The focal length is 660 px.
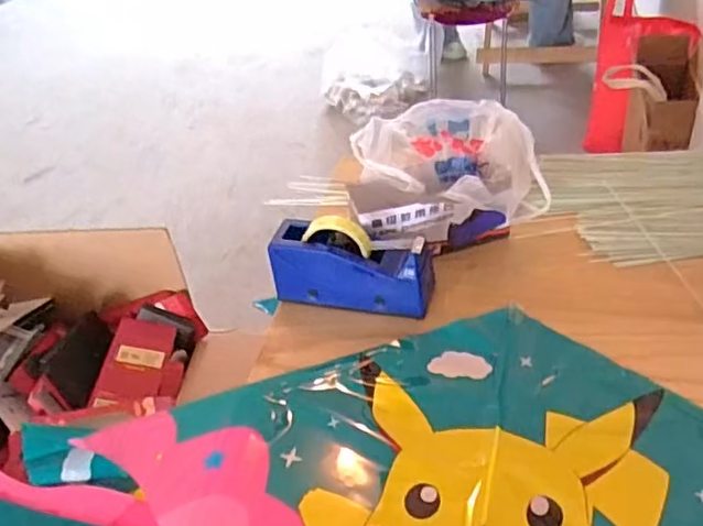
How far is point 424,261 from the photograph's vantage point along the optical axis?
2.694ft

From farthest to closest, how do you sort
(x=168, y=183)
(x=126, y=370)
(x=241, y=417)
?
(x=168, y=183)
(x=126, y=370)
(x=241, y=417)

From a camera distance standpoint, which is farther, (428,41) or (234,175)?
(428,41)

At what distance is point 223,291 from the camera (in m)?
1.72

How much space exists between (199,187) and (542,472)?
166.3cm

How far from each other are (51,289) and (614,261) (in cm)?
93.5

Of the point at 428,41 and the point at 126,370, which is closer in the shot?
the point at 126,370

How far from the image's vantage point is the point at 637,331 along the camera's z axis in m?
0.81

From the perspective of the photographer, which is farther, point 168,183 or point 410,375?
point 168,183

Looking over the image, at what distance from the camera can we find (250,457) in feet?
2.35

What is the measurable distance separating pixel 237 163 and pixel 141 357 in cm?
121.1

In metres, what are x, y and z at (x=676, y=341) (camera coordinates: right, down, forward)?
(0.386, 0.094, 0.789)

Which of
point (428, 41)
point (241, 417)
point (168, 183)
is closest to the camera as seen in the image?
point (241, 417)

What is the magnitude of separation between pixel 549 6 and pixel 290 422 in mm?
2108

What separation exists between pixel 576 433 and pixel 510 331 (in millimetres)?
154

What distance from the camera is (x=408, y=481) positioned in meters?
0.67

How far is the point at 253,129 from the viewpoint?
241.5cm

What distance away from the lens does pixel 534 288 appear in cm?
88.3

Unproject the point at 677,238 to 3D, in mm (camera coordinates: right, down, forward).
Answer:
(433, -33, 882)

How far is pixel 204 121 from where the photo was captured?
8.297ft

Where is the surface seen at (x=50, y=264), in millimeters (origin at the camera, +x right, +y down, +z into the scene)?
(-523, 3, 1150)

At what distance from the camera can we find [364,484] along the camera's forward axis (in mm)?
678

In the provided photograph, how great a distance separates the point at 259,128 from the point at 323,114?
0.24 metres
